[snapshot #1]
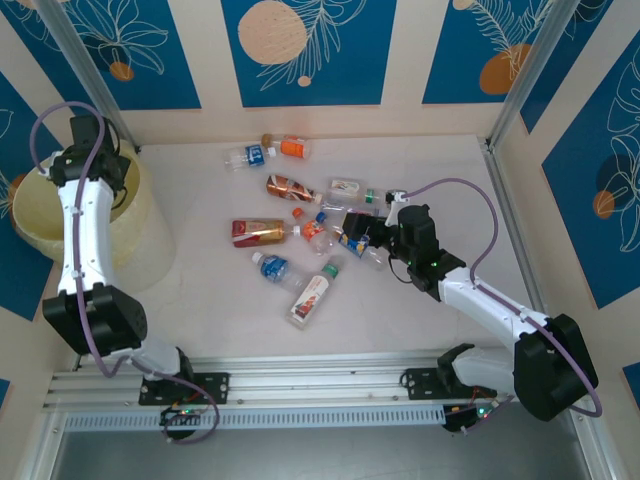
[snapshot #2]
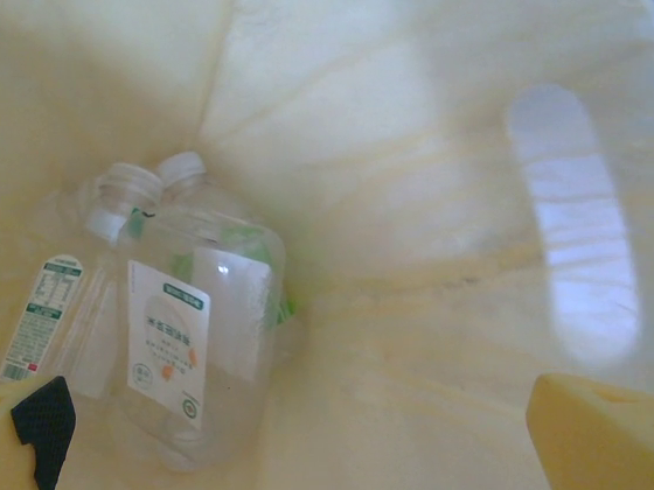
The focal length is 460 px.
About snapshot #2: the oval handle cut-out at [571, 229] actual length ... 0.09 m.
